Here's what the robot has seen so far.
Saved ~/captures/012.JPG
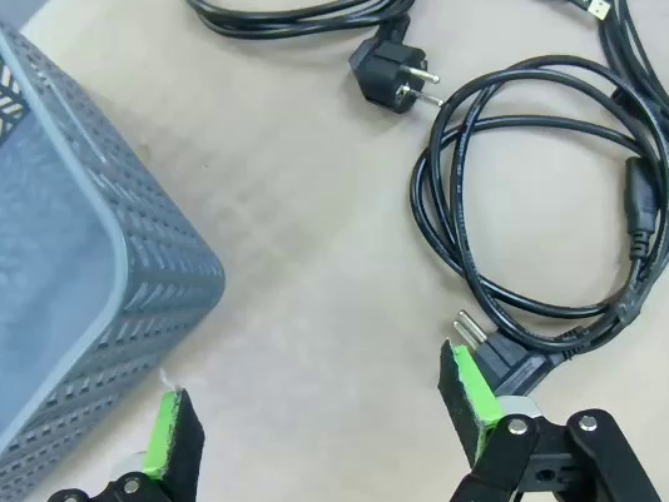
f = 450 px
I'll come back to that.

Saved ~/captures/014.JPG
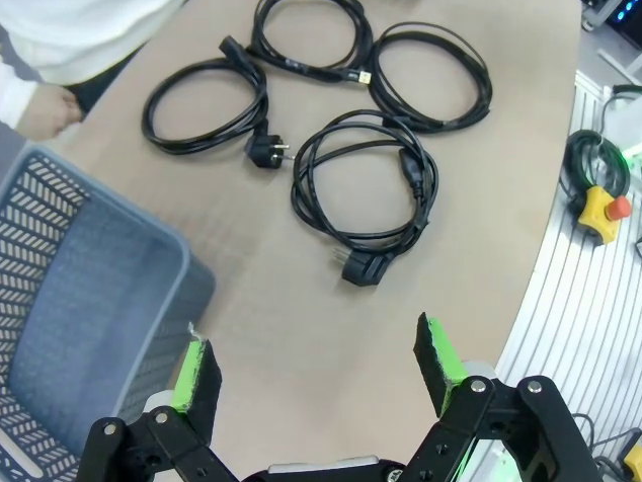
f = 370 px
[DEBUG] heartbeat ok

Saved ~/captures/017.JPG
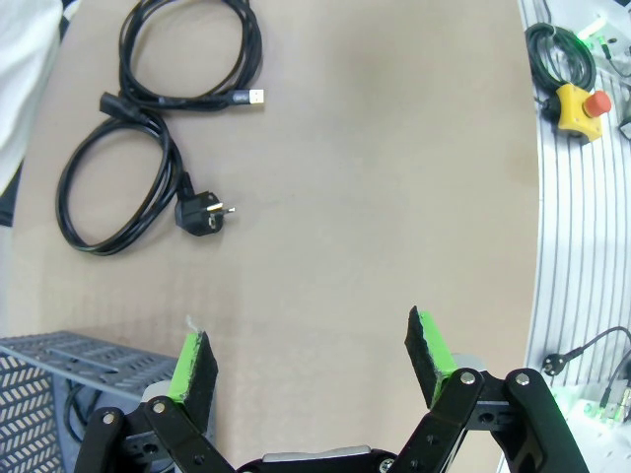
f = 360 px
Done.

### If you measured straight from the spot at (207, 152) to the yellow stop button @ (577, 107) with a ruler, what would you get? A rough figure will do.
Approximately 538 mm.

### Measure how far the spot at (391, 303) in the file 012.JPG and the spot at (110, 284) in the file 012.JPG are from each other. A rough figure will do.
Approximately 163 mm.

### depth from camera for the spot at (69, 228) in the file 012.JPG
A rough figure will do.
Approximately 252 mm.

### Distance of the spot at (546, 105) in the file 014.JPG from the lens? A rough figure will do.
Approximately 443 mm.

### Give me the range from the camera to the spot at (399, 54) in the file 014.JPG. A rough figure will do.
Approximately 446 mm.

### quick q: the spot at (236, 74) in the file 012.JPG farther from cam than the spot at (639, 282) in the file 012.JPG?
Yes.

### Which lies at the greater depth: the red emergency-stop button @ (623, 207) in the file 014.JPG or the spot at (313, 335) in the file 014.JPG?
The red emergency-stop button @ (623, 207) in the file 014.JPG.

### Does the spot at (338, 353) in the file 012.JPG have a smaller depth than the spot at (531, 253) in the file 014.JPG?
Yes.

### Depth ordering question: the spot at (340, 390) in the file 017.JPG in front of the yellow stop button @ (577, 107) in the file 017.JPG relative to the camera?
Yes.

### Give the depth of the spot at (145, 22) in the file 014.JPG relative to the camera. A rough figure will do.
Approximately 414 mm.

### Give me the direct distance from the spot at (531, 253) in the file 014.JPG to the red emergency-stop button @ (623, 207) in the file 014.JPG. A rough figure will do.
Approximately 271 mm.

